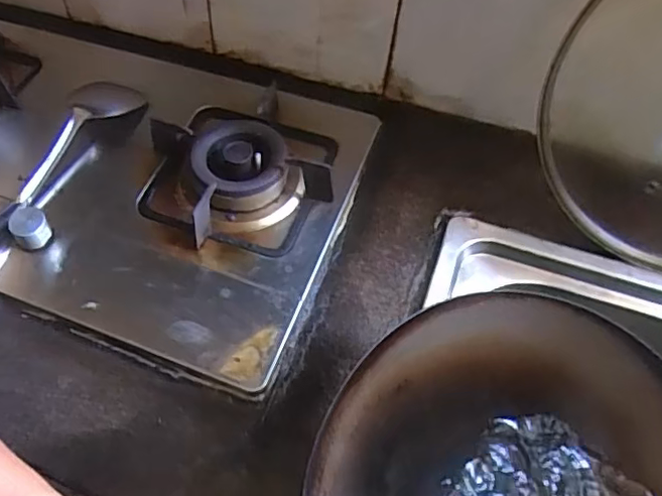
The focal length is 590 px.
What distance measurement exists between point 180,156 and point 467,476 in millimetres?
462

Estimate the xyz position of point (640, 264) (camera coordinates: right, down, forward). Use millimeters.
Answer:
(327, 19, 680)

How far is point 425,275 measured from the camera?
656 millimetres

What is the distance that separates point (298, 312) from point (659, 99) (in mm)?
488

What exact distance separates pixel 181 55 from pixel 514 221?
0.505 m

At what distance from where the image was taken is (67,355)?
0.566 m

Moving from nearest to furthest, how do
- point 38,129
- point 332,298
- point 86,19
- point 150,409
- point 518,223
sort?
1. point 150,409
2. point 332,298
3. point 518,223
4. point 38,129
5. point 86,19

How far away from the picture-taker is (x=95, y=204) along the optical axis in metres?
0.667

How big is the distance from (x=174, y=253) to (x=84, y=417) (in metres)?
0.199

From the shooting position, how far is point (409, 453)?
0.530m

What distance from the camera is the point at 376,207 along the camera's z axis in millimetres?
717

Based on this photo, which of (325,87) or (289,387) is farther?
(325,87)

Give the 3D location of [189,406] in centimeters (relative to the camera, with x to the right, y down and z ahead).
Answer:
(-13.7, 15.4, 55.1)

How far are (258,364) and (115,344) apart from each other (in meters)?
0.151

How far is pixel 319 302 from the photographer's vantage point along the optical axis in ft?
2.058

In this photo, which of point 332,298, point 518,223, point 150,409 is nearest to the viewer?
point 150,409

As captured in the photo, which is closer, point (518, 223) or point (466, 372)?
point (466, 372)

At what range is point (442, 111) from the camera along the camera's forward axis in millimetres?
809

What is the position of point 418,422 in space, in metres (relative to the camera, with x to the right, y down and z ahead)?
(0.076, 0.157, 0.535)

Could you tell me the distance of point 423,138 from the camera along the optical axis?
798 millimetres

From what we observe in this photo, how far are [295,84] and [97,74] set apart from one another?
0.934 feet

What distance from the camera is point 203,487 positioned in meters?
0.508

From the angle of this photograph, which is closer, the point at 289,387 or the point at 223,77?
the point at 289,387
